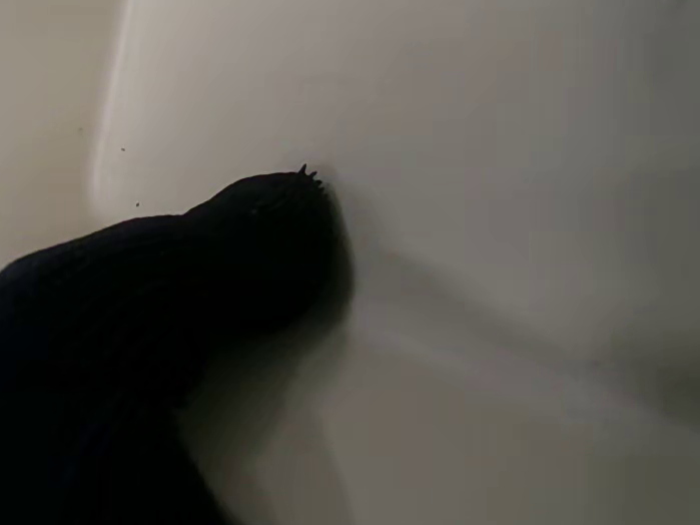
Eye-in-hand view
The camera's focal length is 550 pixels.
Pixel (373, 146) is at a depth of 110 mm.
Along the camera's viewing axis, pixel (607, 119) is 92 mm out.
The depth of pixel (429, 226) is 105 mm.
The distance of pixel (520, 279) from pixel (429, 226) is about 17 mm.
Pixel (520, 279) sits 98 mm from the camera.
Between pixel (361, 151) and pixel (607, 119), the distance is 41 mm.
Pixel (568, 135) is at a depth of 94 mm.
